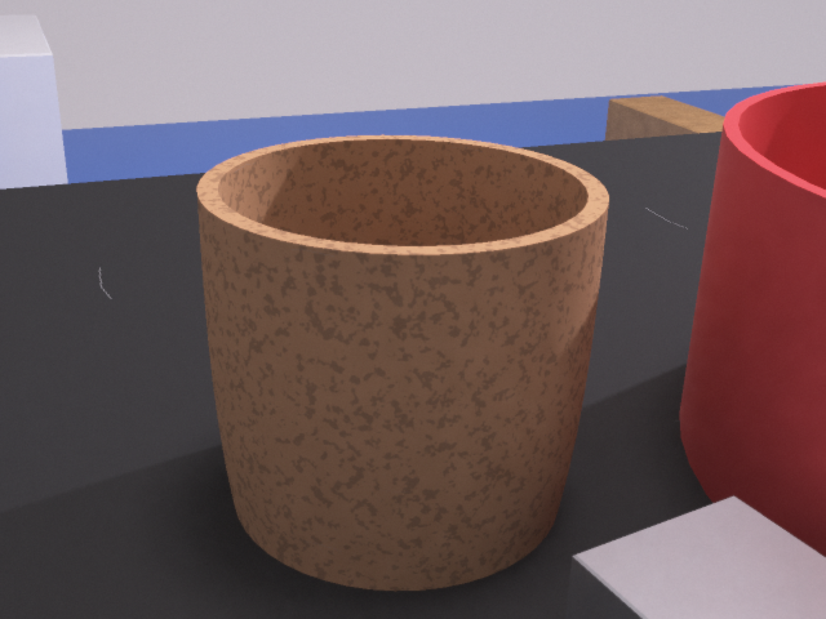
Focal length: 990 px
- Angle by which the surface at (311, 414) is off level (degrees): 88
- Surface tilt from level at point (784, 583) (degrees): 0
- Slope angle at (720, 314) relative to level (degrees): 90
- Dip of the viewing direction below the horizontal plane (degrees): 24
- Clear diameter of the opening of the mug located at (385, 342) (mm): 87
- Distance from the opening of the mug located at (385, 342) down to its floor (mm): 76
